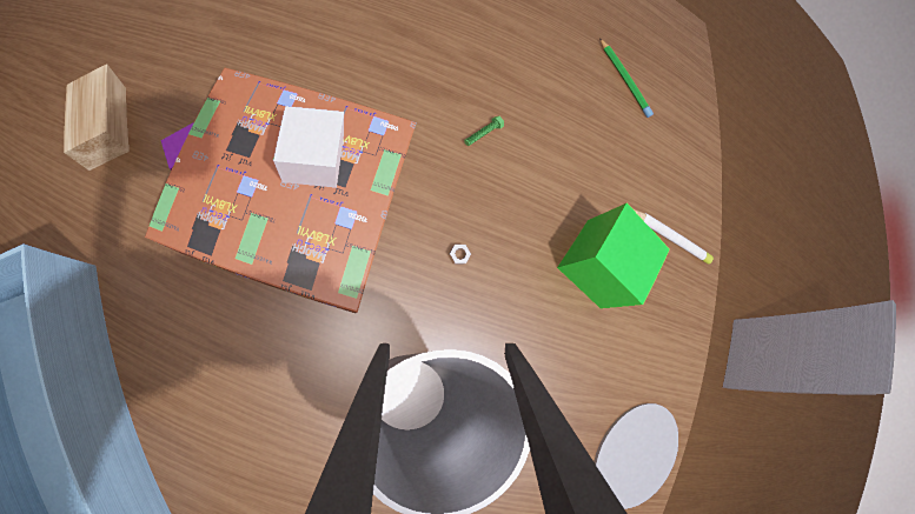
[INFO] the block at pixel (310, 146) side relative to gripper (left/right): left
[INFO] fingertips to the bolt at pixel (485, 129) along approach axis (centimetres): 19
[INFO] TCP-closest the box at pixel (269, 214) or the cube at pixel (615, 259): box
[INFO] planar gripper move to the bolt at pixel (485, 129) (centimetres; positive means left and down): (-4, -7)
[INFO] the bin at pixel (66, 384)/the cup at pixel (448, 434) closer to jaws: cup
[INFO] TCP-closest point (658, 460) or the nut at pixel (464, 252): nut at pixel (464, 252)
